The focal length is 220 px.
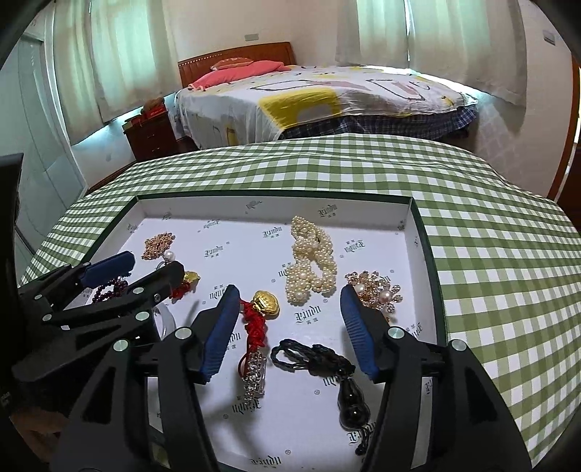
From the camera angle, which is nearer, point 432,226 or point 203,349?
point 203,349

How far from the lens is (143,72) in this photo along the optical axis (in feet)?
4.62

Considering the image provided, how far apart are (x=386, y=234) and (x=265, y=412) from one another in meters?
0.17

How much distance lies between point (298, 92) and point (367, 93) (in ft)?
0.76

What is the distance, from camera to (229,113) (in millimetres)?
584

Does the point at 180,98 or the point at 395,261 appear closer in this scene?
the point at 395,261

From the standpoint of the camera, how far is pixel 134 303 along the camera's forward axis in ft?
0.29

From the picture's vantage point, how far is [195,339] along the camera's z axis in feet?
0.23

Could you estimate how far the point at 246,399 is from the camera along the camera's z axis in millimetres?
109

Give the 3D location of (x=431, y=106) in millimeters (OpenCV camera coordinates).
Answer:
(611, -554, 712)

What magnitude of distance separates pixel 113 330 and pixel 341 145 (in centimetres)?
41.2

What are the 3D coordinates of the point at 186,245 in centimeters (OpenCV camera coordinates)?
(-10.8, 1.2, 21.4)

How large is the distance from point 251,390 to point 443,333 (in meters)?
0.11

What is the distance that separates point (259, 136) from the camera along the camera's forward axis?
1.552ft

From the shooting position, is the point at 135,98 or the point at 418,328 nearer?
the point at 418,328

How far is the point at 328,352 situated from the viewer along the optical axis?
0.11 m

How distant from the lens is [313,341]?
0.13 metres

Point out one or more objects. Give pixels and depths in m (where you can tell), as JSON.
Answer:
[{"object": "black cord pendant", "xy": [327, 370]}, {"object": "pearl necklace", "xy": [311, 261]}, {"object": "pearl brooch", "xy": [376, 291], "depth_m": 0.139}, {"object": "crystal bracelet", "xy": [254, 374]}]
